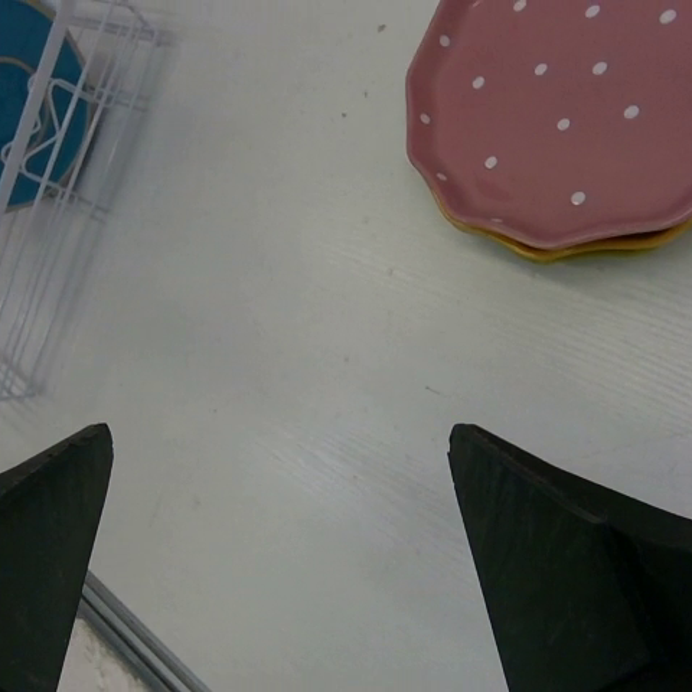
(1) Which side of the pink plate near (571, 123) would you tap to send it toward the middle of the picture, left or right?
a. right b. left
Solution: a
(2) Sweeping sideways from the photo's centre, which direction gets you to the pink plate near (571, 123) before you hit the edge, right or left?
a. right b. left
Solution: a
